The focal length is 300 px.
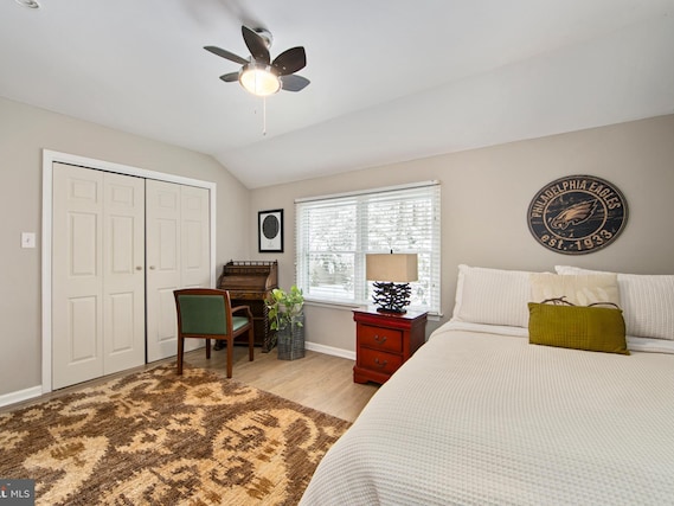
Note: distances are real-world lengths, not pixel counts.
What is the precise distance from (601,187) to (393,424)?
2474 millimetres

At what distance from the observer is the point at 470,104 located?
2.45 meters

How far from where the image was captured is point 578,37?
181cm

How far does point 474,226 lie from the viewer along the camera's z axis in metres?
2.80

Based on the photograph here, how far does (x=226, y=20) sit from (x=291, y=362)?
10.0 feet

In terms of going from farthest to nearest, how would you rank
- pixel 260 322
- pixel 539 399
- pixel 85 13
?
1. pixel 260 322
2. pixel 85 13
3. pixel 539 399

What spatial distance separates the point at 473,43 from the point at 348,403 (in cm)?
267

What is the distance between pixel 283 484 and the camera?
5.23ft

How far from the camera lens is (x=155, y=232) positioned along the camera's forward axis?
338 centimetres

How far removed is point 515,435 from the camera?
0.89 meters

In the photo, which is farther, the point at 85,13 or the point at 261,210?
the point at 261,210

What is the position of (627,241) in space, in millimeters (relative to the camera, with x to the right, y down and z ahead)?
(2126, -87, 2253)

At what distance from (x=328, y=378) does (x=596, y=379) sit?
214 cm

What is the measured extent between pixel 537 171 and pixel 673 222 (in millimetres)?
912

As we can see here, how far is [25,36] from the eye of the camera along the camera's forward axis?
1.76m

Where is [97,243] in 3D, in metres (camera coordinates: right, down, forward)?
(-2.37, -0.09, 2.93)

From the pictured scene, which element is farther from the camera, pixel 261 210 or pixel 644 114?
pixel 261 210

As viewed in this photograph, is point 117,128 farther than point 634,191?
Yes

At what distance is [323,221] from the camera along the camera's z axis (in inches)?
148

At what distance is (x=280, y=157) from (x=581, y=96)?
2824 mm

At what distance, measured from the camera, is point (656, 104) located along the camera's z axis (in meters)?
2.12

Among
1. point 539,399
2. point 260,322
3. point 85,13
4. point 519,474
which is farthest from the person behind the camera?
point 260,322

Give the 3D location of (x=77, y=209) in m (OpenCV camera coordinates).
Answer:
(-2.45, -0.41, 2.80)
